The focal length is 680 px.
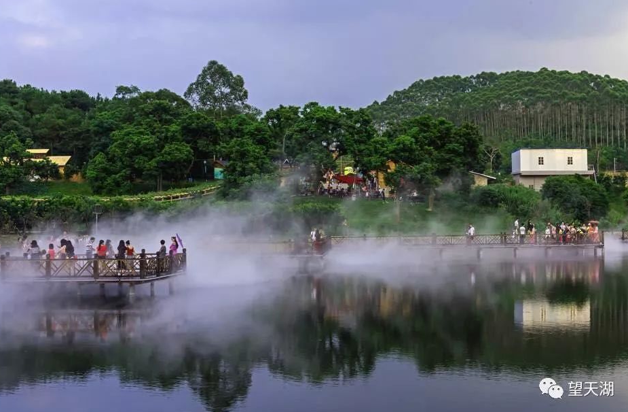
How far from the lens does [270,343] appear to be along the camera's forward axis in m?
18.8

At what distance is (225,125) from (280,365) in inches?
2255

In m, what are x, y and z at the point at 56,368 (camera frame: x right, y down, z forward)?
(-6.16, 3.89, 16.29)

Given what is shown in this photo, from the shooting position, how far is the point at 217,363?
54.7 feet

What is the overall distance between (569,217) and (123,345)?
1910 inches

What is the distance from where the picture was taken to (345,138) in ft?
215

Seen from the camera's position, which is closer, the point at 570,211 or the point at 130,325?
the point at 130,325

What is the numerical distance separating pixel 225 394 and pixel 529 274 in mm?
23368

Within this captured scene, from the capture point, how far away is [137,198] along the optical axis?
58.4 metres

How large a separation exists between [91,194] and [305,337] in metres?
51.8

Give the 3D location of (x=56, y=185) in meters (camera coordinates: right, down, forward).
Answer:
(-27.14, -2.11, 71.71)

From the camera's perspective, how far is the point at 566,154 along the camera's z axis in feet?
261

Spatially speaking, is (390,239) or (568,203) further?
(568,203)

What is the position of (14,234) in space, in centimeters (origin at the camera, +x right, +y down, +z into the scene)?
(-2198, 207, 4990)

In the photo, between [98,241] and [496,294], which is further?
[98,241]

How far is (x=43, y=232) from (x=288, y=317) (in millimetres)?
33158

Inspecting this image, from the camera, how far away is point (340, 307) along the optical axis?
24.4 m

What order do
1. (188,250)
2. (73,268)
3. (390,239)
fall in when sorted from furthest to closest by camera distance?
(390,239)
(188,250)
(73,268)

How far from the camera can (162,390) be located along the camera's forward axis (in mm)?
14651

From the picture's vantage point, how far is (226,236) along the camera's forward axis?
140 feet

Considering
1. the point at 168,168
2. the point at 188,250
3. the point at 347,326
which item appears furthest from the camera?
the point at 168,168

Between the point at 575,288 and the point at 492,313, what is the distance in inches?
296

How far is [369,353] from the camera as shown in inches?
693
